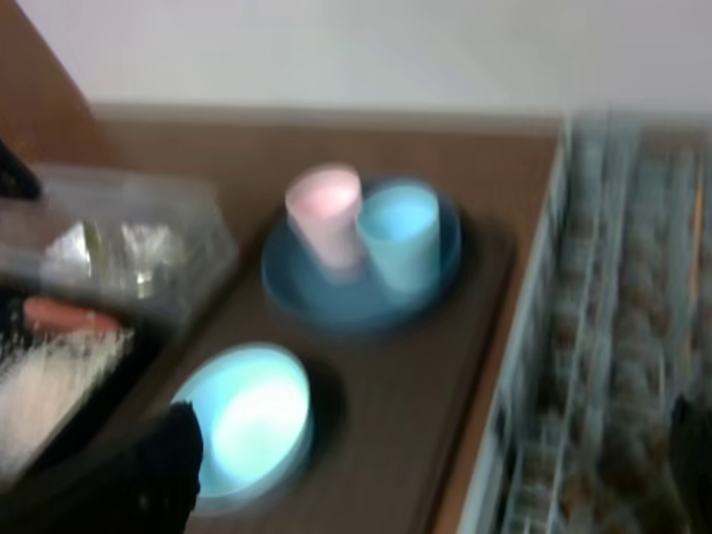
Say left or right: where is the blue plate at 350,304 relative to the gripper in the picture?

Left

Picture-wise, does getting the light blue cup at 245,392 to the blue plate at 350,304 require moving it down or up?

Up

As seen in the frame, on which horizontal side of the fingertips is the light blue cup?

Left

